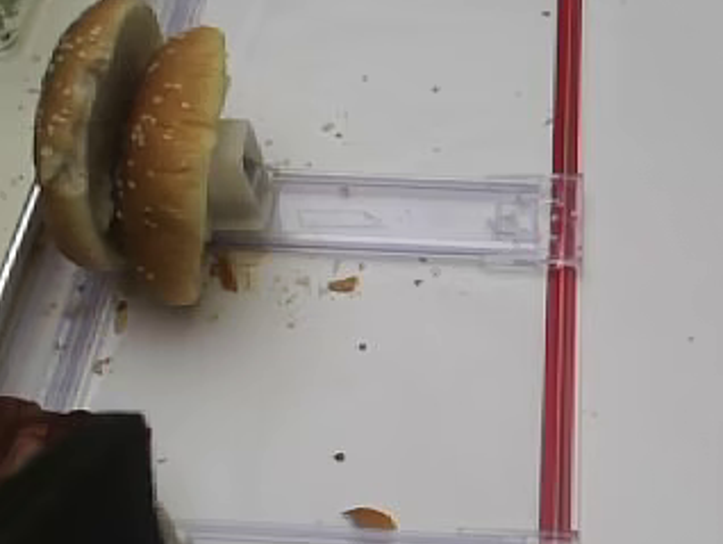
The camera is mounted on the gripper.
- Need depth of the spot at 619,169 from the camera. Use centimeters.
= 40.1
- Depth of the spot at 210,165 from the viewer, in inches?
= 13.7
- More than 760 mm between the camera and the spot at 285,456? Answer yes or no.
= No.
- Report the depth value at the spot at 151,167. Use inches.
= 13.1
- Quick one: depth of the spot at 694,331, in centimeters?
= 36.2
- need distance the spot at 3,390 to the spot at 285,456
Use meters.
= 0.094
